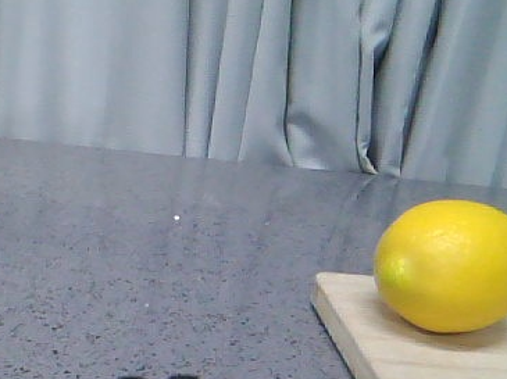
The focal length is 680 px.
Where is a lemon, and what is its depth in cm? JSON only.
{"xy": [454, 265], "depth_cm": 30.9}
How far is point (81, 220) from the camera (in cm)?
49.5
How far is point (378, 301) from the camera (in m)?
0.367
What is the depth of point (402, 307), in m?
0.326
